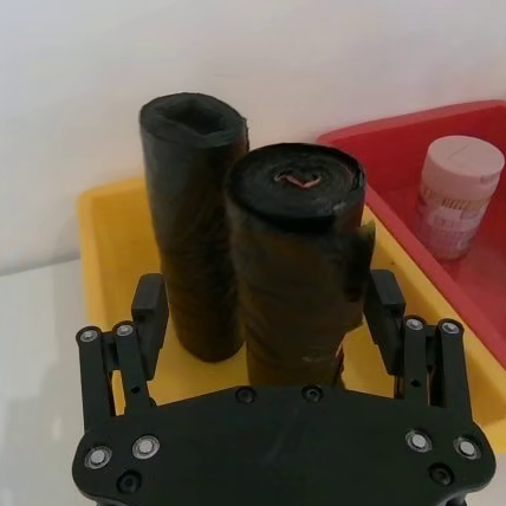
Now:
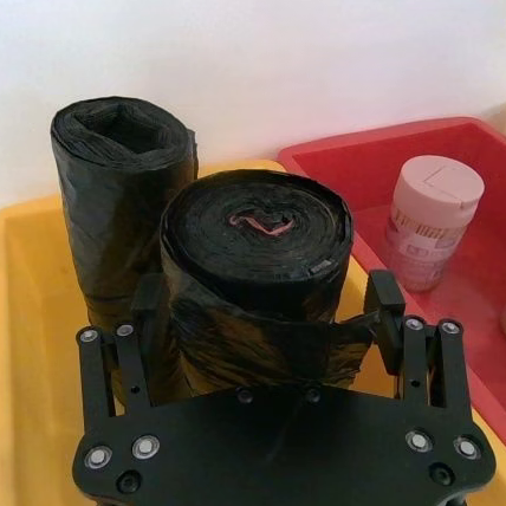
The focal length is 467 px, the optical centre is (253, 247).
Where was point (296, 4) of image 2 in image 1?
[330, 6]
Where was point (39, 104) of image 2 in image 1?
[118, 102]
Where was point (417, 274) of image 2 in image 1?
[445, 244]
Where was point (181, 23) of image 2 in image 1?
[232, 28]
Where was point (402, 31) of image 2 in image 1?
[428, 23]
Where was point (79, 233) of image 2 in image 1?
[160, 198]
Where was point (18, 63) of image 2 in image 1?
[102, 69]
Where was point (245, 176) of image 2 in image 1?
[285, 148]
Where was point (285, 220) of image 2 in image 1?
[314, 177]
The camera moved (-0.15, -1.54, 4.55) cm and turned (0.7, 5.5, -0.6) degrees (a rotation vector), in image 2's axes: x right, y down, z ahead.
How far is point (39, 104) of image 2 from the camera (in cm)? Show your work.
Same point in image 1: (118, 102)
Lens distortion: small
Without the rotation = (118, 102) rotated by (-0.7, -5.5, 0.6) degrees = (70, 102)
Shift in x = 70 − 39 = 31 px
Pixels from centre = 70 − 253 = -183 px
Depth = (focal length × move right − pixels from centre × move ahead) / shift = (467 × (-0.15) − (-183) × 4.55) / 31 = (-70.05 − (-832.65)) / 31 = 762.6 / 31 = 24.6 cm
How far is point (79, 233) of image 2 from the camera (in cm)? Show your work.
Same point in image 1: (160, 198)
Lens distortion: small
Without the rotation = (160, 198) rotated by (-0.7, -5.5, 0.6) degrees = (113, 201)
Shift in x = 113 − 79 = 34 px
Pixels from centre = 113 − 253 = -140 px
Depth = (focal length × move right − pixels from centre × move ahead) / shift = (467 × (-0.15) − (-140) × 4.55) / 34 = (-70.05 − (-637)) / 34 = 566.95 / 34 = 16.7 cm
